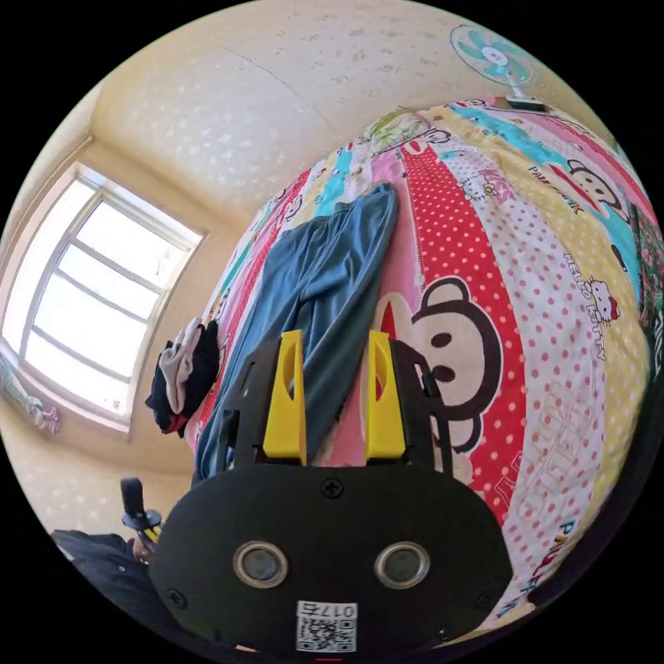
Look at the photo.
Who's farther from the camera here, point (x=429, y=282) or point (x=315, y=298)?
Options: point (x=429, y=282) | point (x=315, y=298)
point (x=315, y=298)
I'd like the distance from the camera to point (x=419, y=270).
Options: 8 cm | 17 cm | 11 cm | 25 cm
25 cm
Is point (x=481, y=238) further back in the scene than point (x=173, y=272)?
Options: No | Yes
No
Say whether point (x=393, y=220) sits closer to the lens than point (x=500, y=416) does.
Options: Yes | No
No
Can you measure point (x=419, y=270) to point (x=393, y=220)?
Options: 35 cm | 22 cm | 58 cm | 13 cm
13 cm
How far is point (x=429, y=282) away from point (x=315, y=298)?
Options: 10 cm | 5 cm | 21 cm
21 cm
